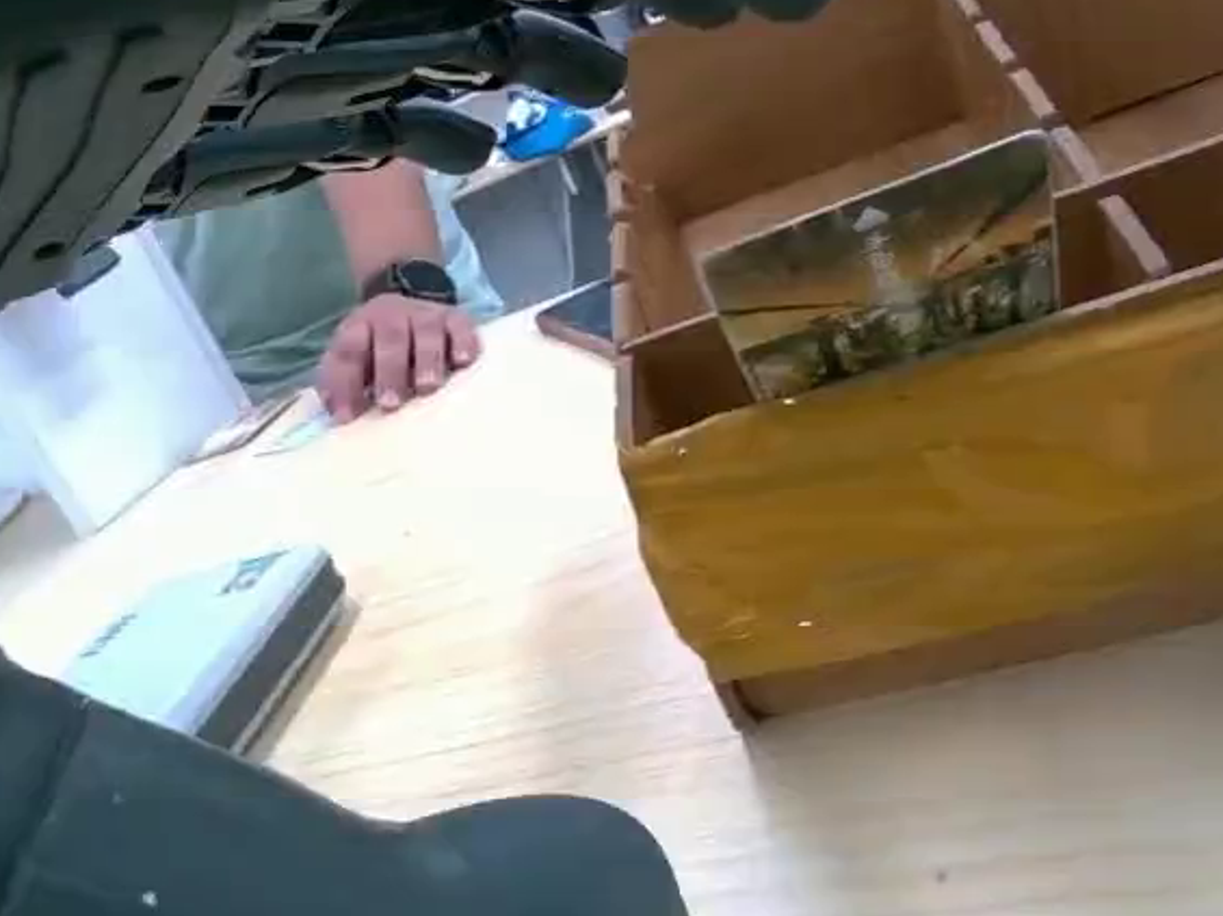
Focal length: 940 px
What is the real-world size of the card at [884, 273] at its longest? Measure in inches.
2 inches
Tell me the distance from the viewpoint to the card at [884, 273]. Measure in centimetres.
15 centimetres
